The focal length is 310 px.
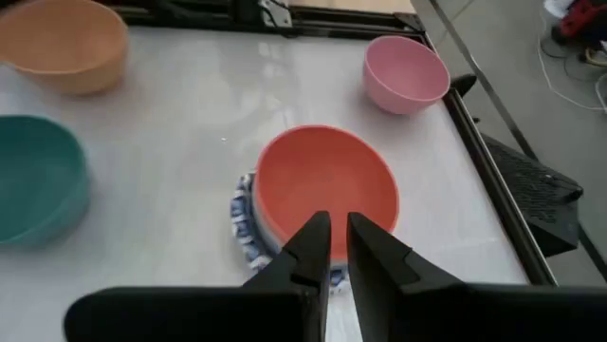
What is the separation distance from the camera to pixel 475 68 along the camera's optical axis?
216.4 centimetres

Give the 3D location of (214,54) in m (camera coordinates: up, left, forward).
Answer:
(0.212, 0.161, 0.546)

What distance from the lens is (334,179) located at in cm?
35.9

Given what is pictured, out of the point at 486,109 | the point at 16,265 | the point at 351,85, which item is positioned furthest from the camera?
the point at 486,109

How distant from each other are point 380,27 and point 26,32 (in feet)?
1.942

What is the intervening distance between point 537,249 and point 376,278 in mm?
484

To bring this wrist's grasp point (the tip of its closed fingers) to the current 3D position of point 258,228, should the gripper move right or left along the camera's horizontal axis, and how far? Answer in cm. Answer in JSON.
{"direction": "left", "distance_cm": 5.8}

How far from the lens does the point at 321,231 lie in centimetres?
8.6

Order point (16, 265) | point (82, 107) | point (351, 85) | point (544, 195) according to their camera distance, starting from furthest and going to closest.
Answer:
point (544, 195) > point (351, 85) > point (82, 107) > point (16, 265)

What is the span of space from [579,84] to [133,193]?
3139 millimetres

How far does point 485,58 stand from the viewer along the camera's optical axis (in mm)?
2309

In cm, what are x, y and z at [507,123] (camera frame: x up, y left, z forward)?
(31.9, -128.9, 193.2)

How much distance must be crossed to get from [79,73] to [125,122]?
88 millimetres

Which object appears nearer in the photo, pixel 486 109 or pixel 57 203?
pixel 57 203

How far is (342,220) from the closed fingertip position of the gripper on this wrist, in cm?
23.8

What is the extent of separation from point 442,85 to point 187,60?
433 millimetres

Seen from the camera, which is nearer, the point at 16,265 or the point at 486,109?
the point at 16,265

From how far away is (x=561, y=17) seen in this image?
2548mm

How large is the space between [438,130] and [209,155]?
395 millimetres

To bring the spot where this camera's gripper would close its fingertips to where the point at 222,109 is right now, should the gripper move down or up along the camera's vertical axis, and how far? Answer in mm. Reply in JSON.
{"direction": "up", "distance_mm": 119}

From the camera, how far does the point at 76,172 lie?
35.3 cm

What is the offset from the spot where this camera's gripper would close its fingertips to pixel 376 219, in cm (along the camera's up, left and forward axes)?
(-3.0, -6.3, 21.0)

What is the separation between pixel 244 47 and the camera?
57.2 centimetres

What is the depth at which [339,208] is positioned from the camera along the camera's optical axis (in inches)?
13.76

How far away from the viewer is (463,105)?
563mm

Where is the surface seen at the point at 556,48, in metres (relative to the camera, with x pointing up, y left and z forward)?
(1.062, -2.147, 2.594)

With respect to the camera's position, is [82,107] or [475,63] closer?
[82,107]
